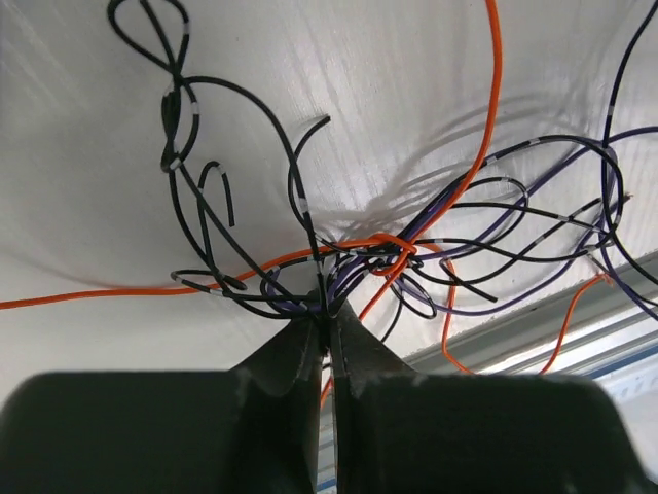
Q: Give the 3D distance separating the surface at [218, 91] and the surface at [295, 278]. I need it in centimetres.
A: 6.5 cm
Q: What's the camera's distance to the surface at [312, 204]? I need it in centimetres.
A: 12.2 cm
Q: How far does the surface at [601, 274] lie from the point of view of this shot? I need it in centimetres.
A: 18.5 cm
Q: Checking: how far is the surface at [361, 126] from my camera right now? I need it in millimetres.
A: 109 mm
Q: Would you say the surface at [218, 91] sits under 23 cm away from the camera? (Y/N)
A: Y
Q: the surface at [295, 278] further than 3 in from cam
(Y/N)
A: Y
